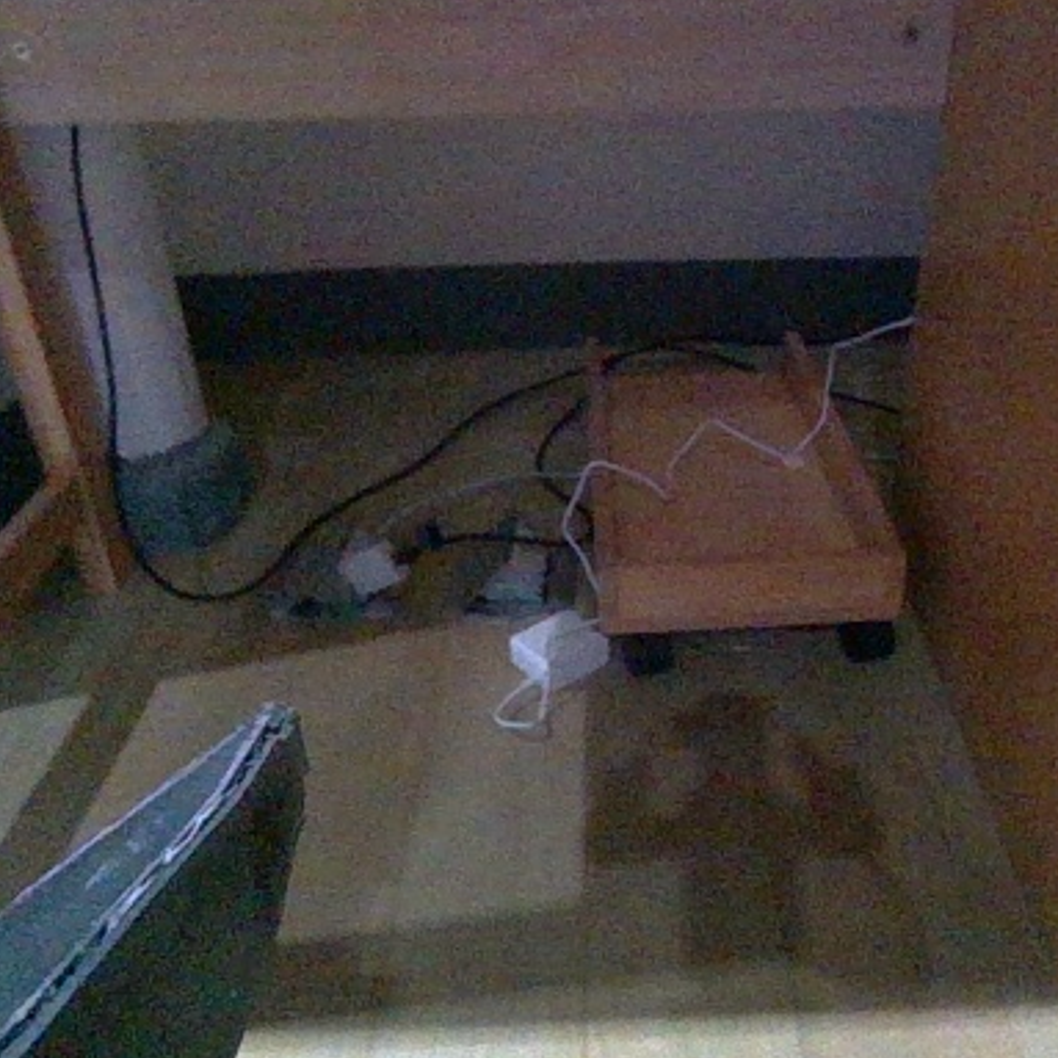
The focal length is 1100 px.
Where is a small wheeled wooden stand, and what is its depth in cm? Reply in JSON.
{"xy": [813, 517], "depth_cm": 105.6}
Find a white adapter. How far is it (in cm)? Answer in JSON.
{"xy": [556, 653], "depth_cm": 93.9}
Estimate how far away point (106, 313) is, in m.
1.01
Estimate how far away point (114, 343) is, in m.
1.03
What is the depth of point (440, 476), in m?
1.25
